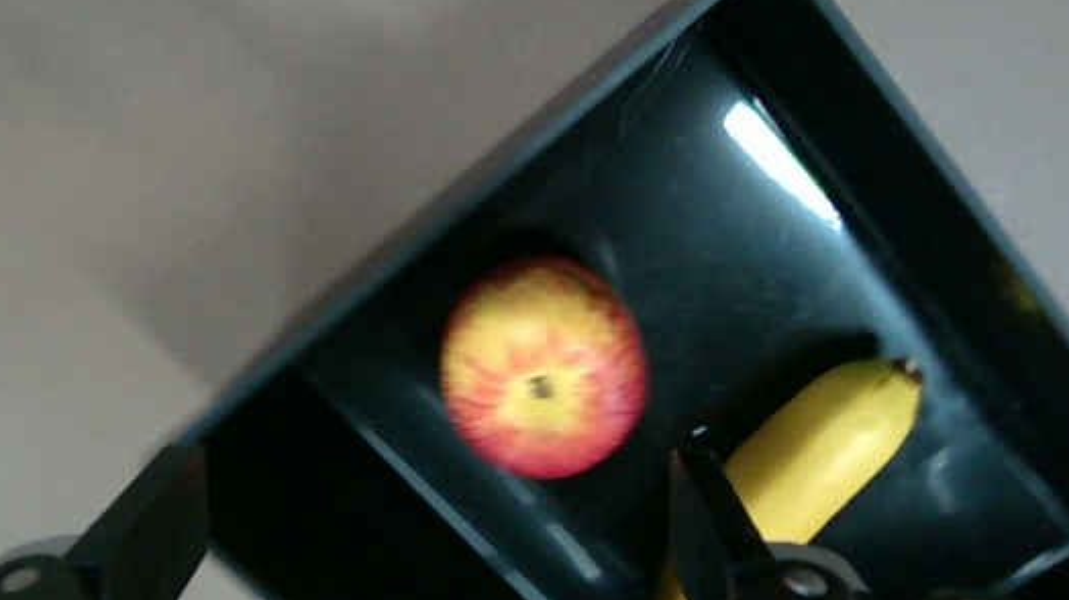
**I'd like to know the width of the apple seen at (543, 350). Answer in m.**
It measures about 0.071 metres.

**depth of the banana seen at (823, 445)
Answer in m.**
It's about 0.297 metres away.

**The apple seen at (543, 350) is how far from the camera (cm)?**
Estimated at 25.5 centimetres.

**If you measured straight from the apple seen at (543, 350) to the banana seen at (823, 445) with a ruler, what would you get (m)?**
About 0.124 metres.

